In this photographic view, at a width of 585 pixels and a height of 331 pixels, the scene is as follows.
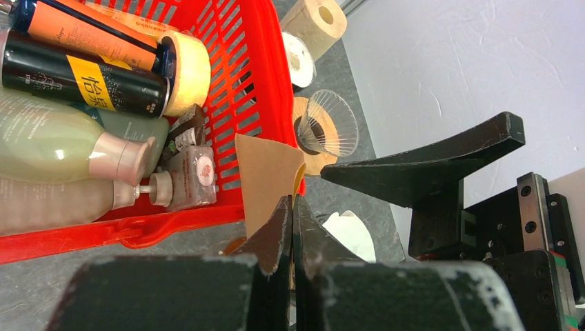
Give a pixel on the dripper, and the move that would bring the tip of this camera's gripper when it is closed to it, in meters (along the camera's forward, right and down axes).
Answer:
(332,123), offset (0.296, 0.054, -0.082)

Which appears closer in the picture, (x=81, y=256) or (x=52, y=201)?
(x=52, y=201)

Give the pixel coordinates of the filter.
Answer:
[268,172]

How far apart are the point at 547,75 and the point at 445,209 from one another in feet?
1.77

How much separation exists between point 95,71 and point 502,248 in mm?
374

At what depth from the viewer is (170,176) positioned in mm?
378

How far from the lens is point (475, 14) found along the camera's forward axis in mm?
617

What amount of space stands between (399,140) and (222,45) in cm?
55.8

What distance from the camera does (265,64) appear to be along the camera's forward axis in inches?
11.74

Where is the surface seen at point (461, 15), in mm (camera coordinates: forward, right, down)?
(637, 355, -326)

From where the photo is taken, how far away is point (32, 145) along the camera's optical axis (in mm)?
258

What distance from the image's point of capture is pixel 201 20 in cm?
38.6

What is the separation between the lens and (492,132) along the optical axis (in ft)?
0.52

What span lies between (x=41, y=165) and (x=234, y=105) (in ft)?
0.61

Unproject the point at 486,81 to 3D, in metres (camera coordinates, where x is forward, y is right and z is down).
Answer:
(0.615, 0.394, -0.176)

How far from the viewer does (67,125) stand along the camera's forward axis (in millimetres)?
277

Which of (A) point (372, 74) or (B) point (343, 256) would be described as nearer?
(B) point (343, 256)

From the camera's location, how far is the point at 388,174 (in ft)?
0.65

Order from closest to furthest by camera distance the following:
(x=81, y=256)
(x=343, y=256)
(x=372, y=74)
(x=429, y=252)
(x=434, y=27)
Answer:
(x=343, y=256) → (x=429, y=252) → (x=81, y=256) → (x=434, y=27) → (x=372, y=74)
